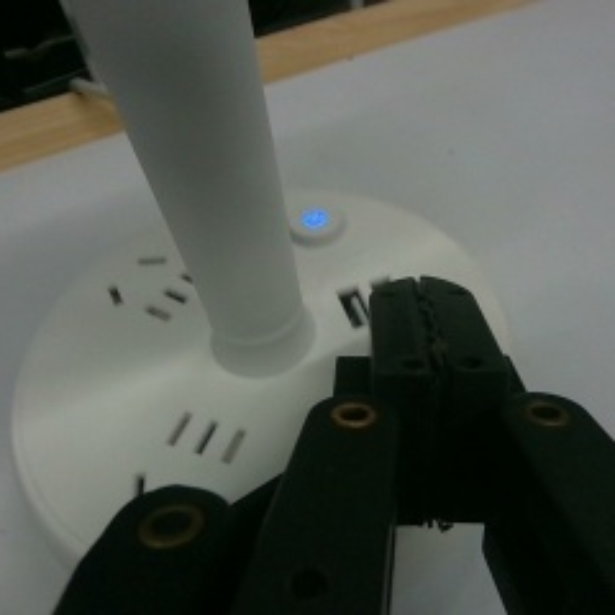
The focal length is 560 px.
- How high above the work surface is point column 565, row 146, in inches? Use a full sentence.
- Relative to the work surface, the height of point column 565, row 146 is 0.0 inches.
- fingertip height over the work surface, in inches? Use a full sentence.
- The tool tip's height over the work surface is 1.6 inches.
